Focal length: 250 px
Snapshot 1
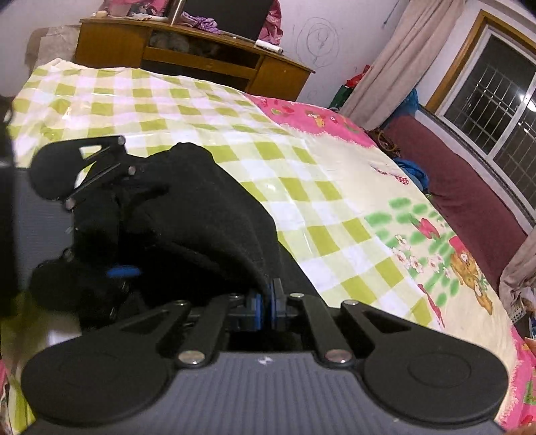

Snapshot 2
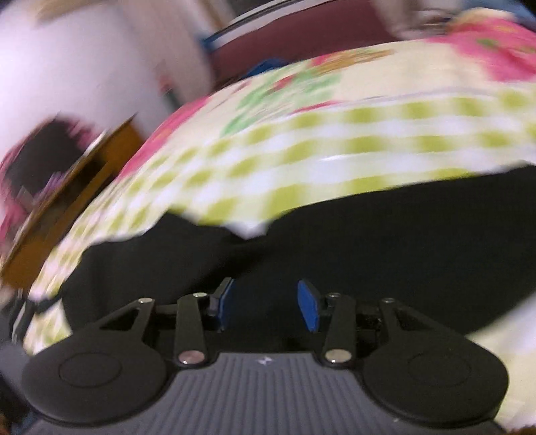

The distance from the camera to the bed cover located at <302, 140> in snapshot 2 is 39.7 cm.
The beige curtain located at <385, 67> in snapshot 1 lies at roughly 172.9 cm from the camera.
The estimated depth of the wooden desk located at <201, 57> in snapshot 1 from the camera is 101.3 cm.
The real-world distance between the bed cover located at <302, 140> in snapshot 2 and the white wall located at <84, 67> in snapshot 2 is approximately 225.0 cm.
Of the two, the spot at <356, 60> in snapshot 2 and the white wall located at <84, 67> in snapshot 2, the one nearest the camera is the spot at <356, 60> in snapshot 2.
